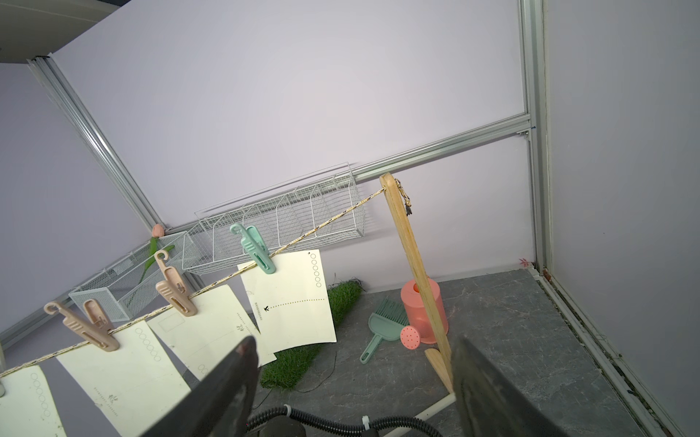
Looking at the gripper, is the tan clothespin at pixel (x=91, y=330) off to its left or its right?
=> left
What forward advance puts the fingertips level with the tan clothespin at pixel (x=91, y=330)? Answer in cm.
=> 11.0 cm
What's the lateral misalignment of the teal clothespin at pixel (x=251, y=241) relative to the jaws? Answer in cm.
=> 11.4 cm to the left
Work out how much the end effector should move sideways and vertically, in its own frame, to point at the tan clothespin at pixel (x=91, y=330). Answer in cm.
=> 27.0 cm to the left and 12.6 cm down
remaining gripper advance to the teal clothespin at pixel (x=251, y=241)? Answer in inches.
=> 6.6 in
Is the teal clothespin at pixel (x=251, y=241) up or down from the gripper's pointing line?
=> down
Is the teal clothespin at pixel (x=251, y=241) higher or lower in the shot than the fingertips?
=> higher
